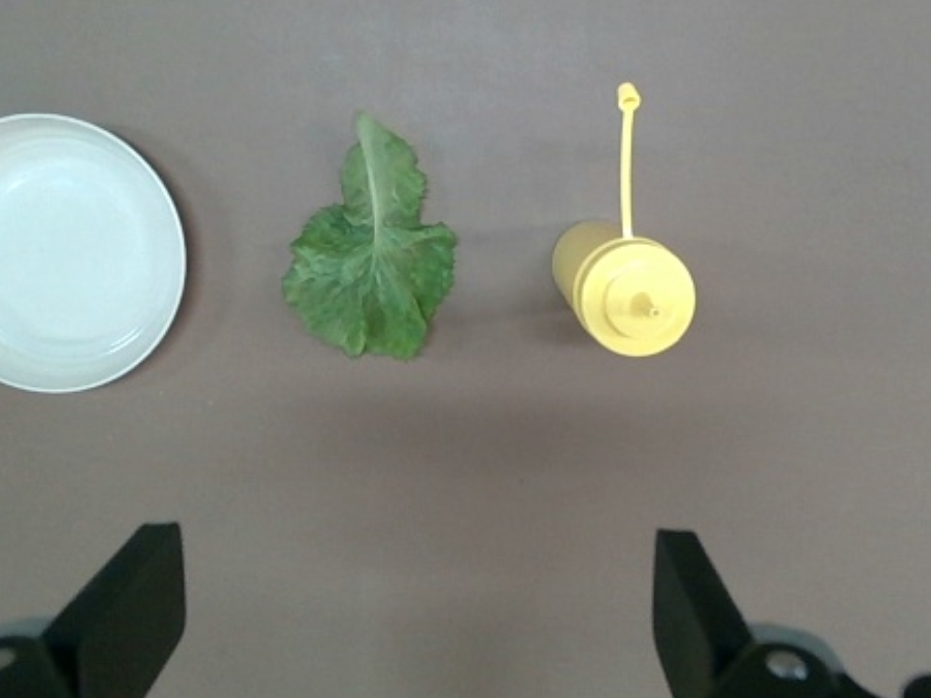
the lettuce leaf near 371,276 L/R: Left
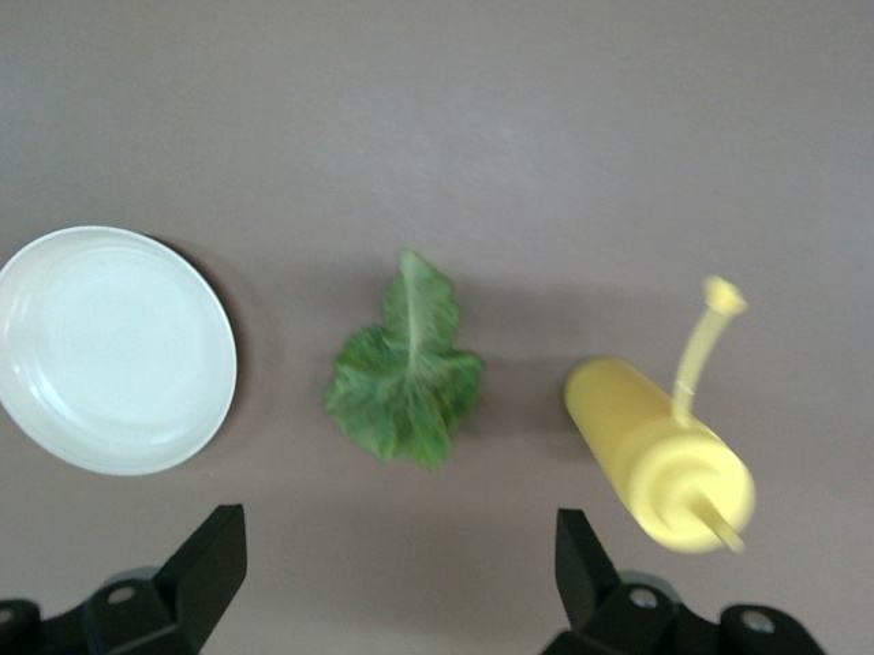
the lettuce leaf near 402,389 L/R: Left
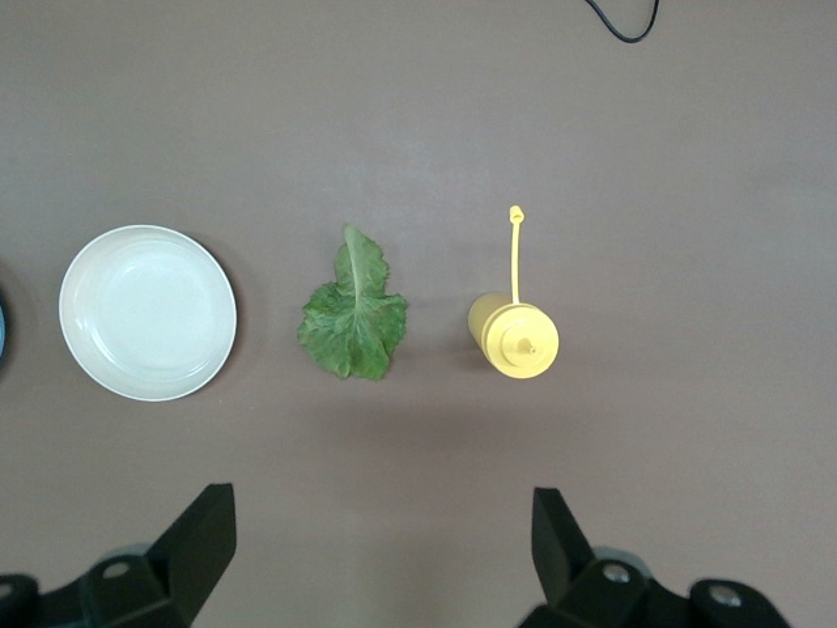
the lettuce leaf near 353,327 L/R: Left
